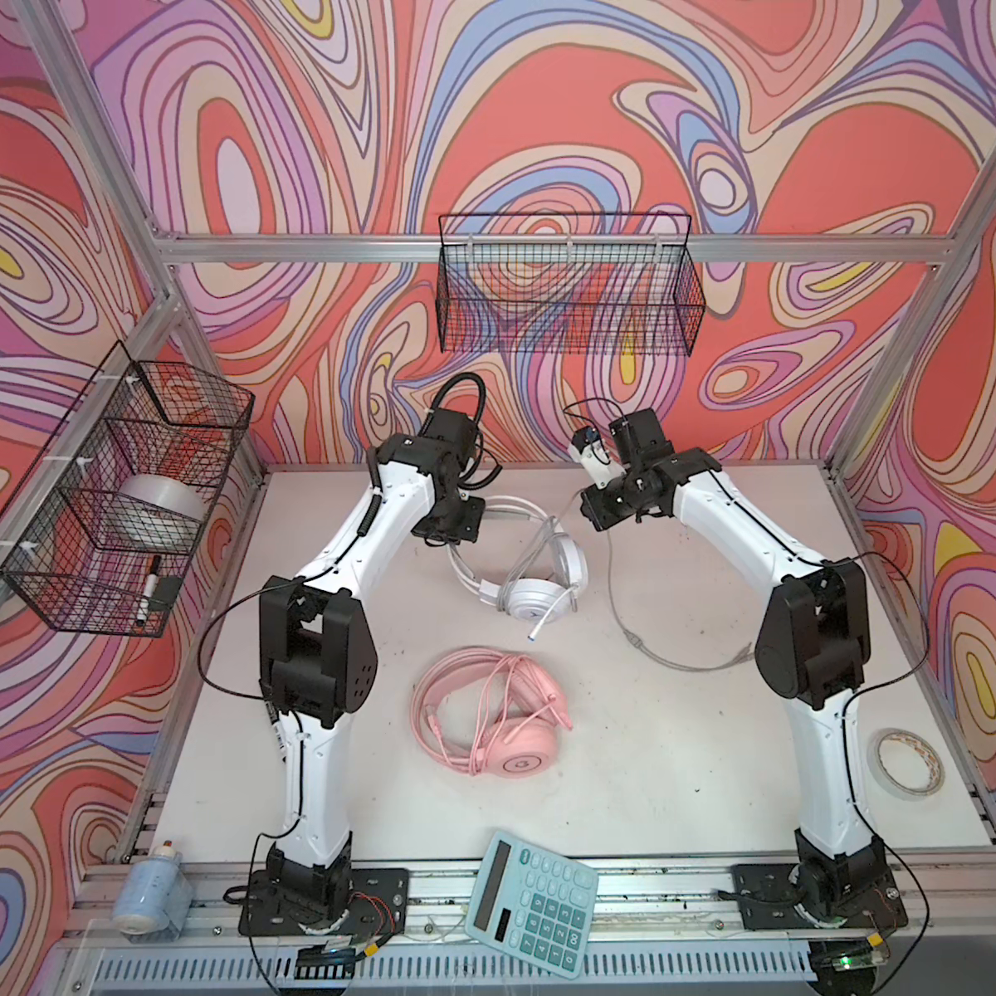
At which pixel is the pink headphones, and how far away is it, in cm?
(533, 713), 77.6 cm
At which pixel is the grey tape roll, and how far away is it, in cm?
(157, 510), 71.2 cm
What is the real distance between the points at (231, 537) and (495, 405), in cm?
57.2
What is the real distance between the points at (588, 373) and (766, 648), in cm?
67.1
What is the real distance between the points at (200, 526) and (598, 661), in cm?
59.8
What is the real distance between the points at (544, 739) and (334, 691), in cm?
34.9
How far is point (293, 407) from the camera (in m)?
1.166
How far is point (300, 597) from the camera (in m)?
0.561
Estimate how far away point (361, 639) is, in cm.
55.6
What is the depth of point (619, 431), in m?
0.807
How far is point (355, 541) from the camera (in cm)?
58.2
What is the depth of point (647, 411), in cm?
79.2
